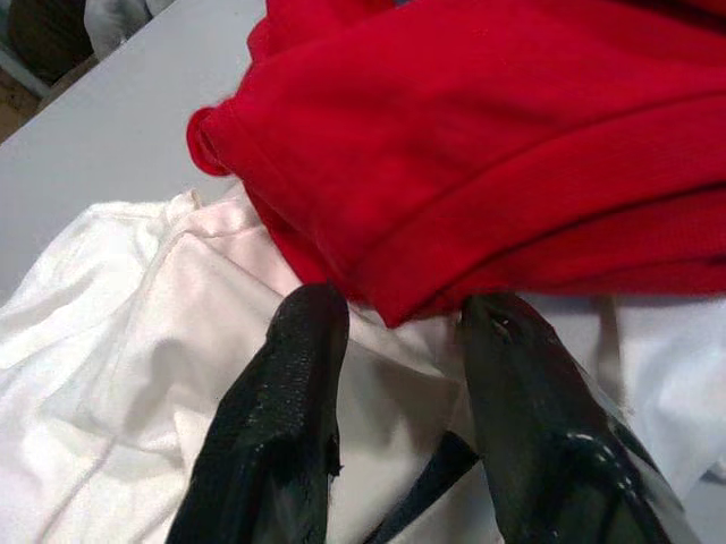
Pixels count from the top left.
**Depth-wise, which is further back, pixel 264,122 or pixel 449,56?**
Pixel 264,122

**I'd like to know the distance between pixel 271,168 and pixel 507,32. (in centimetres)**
Around 6.1 centimetres

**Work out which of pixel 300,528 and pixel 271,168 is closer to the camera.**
Pixel 300,528

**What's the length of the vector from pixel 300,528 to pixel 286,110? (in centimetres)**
Around 8.8 centimetres

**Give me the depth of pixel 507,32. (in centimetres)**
Around 8.6 centimetres

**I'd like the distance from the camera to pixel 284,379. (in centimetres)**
Around 6.6 centimetres

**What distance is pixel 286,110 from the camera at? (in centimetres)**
Around 11.0 centimetres

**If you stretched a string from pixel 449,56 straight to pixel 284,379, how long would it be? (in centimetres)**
Around 6.6 centimetres

